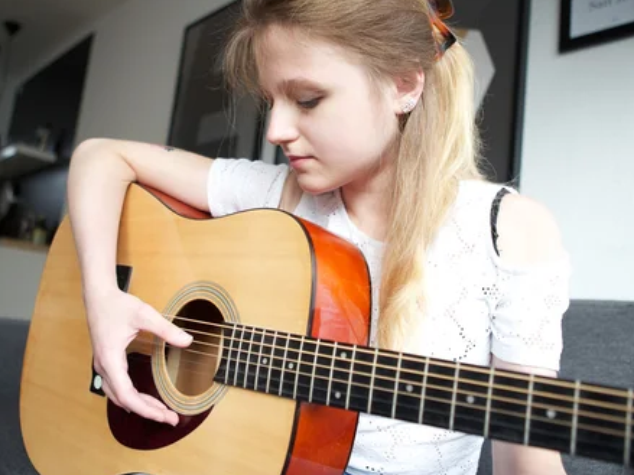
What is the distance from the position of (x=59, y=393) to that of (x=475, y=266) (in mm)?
747

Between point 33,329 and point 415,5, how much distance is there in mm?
937

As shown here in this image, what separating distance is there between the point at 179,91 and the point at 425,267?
231cm

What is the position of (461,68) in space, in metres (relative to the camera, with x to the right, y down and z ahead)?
(0.22, -0.26, 0.88)

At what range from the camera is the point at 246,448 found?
66 cm

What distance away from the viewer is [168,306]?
86 cm

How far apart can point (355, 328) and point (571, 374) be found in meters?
0.64

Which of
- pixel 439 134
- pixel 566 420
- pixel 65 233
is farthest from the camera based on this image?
pixel 65 233

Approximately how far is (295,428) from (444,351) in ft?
0.79

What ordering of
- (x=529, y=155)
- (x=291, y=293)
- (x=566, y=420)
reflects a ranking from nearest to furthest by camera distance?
(x=566, y=420), (x=291, y=293), (x=529, y=155)

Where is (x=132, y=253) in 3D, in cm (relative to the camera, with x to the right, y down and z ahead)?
(-33, 3, 98)

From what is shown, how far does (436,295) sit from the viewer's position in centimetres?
77

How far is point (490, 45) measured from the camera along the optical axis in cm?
158

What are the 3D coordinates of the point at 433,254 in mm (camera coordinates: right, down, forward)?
(161, 24, 784)

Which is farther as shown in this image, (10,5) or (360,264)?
(10,5)

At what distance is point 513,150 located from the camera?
1.47 m

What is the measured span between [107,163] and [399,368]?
2.42ft

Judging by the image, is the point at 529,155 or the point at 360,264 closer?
the point at 360,264

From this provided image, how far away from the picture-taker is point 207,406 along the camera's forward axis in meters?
0.72

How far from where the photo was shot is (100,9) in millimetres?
3838

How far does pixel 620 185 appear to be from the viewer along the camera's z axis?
1283 mm

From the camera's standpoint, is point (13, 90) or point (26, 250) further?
point (13, 90)

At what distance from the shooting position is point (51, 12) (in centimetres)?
399
